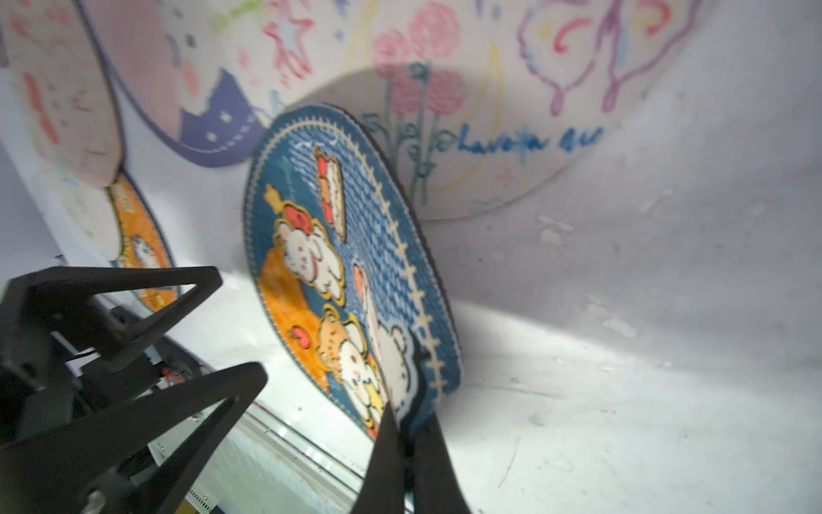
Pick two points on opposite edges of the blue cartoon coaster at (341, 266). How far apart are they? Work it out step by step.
True size ≈ 12.8 cm
Opposite edges: (278, 116), (409, 434)
Size in the image = √((409 − 278)² + (434 − 116)²) = 344 px
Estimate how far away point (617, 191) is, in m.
0.082
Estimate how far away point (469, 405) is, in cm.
14.4
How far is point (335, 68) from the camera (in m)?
0.110
